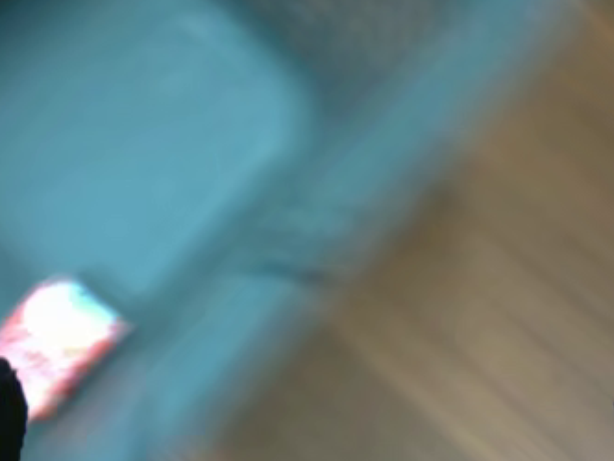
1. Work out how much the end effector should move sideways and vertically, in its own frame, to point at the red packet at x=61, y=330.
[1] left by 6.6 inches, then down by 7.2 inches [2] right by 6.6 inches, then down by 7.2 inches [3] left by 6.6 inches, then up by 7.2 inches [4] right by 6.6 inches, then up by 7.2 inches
[1]
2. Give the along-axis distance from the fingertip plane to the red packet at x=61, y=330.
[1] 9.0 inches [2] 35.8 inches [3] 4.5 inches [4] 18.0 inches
[1]
